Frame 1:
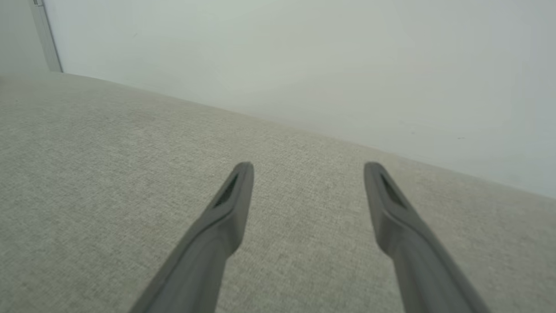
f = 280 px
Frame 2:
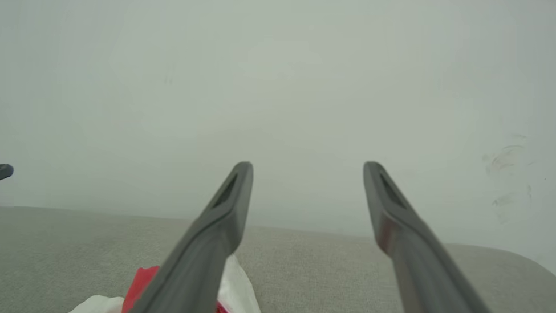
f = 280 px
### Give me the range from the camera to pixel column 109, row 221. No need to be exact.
About 0.54 m

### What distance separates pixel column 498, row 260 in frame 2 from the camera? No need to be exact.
About 0.41 m

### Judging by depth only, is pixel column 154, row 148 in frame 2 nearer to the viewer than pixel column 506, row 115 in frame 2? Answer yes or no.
No

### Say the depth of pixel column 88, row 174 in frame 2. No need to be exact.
About 0.76 m

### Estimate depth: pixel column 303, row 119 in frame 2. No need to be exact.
About 0.61 m

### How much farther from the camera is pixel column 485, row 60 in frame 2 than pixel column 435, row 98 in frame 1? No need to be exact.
0.11 m

